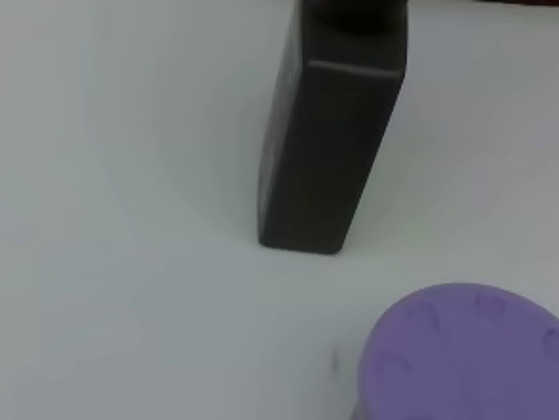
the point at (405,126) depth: 49 centimetres
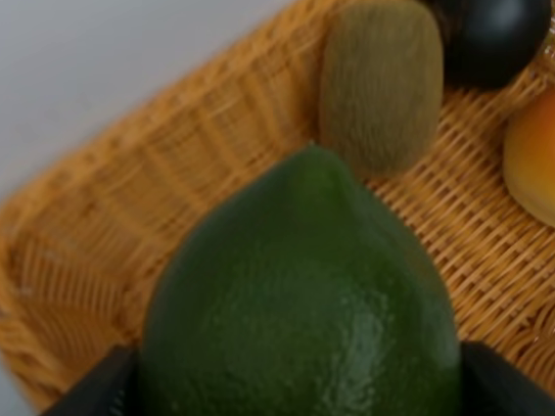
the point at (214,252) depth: 10 centimetres
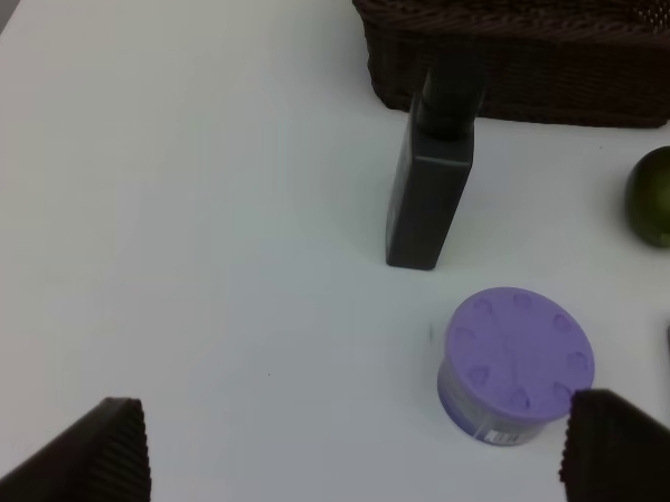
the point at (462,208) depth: 48 centimetres
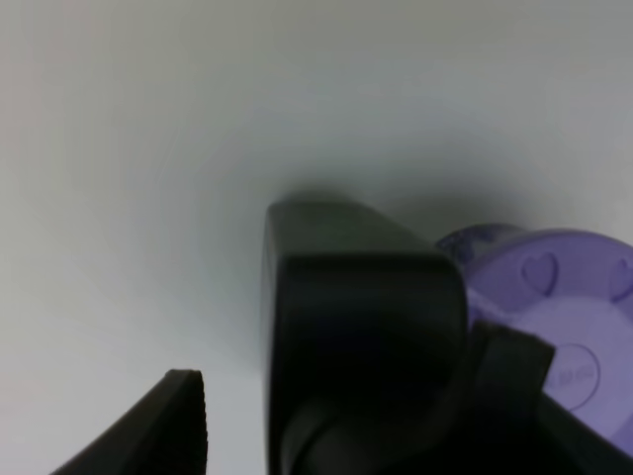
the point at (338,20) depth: 18 centimetres
